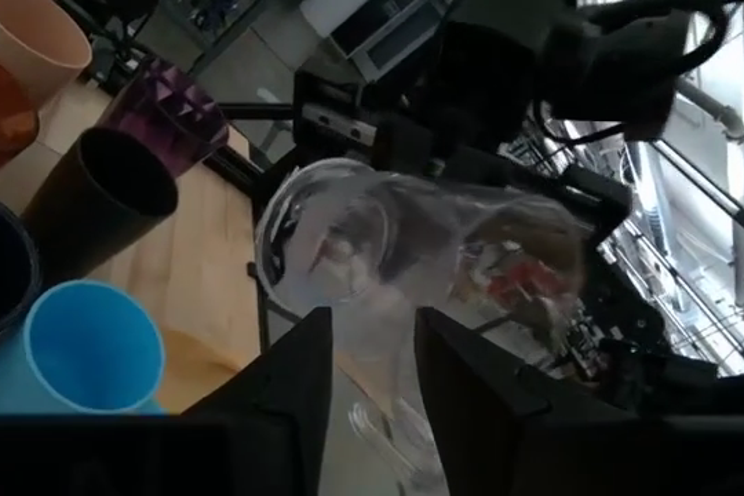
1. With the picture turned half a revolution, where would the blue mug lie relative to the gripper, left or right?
right
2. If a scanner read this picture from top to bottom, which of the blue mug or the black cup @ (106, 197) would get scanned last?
the blue mug
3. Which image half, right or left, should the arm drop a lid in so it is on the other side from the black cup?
right
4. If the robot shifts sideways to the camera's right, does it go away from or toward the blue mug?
away from
